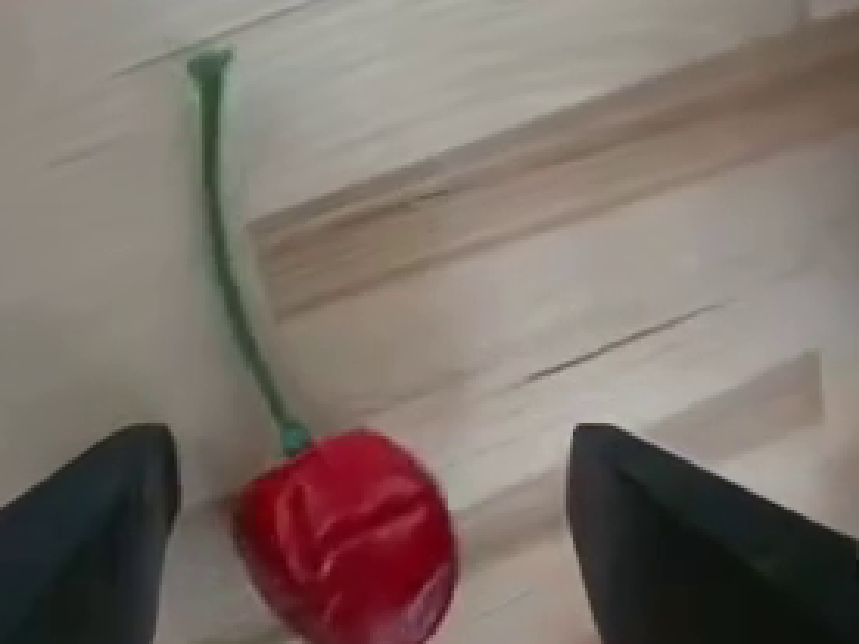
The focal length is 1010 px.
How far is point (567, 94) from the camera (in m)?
0.111
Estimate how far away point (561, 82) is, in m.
0.111
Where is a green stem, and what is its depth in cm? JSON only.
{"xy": [213, 63], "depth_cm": 9.8}
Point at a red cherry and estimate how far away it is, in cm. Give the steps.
Position in the image: (343, 530)
Opposite edges: (271, 605), (439, 499)
Size in pixels = sqrt((439 - 271)^2 + (605 - 499)^2) = 199 px
Physical size: about 2.1 cm
Distance from the camera = focal length * physical size / size in pixels = 1010 * 2.1 / 199 = 10.7 cm
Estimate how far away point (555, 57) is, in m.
0.110
